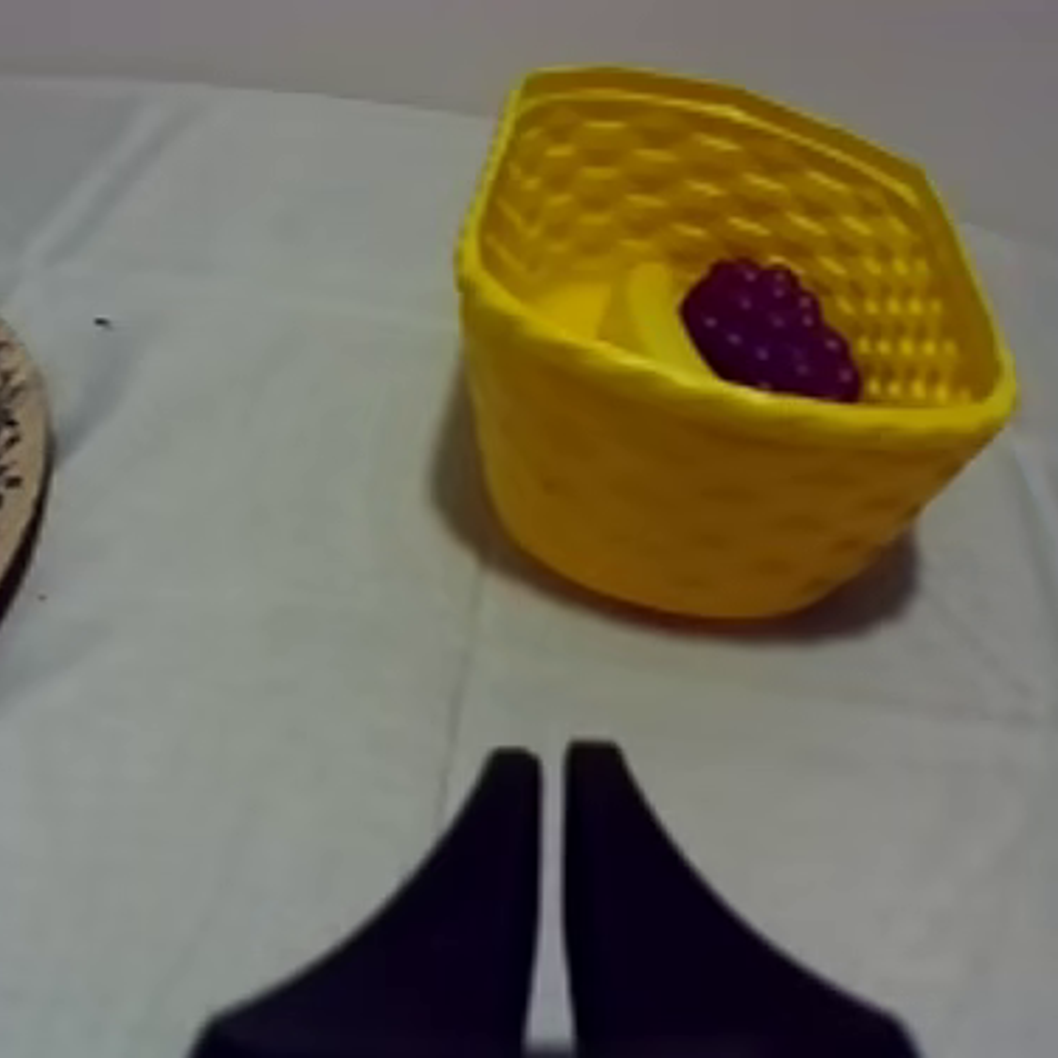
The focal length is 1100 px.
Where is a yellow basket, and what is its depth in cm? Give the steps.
Location: (707, 493)
Edge pixels: (456, 265), (979, 449)
Span in pixels = sqrt((979 - 456)^2 + (449 - 265)^2) = 554 px
Physical span ≈ 16.1 cm
Distance = focal length * physical span / span in pixels = 1100 * 16.1 / 554 = 32.0 cm
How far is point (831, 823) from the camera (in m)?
0.320
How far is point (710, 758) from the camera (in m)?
0.330
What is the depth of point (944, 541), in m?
0.421
